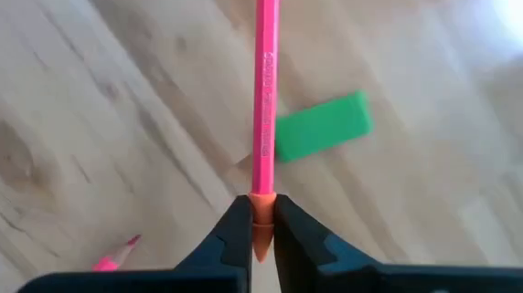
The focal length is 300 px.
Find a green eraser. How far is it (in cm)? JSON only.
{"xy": [333, 122], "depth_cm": 13.5}
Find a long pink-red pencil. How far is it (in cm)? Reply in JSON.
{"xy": [261, 194], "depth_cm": 9.7}
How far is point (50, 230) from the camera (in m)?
0.128
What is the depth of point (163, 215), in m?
0.134
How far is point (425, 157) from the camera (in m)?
0.149
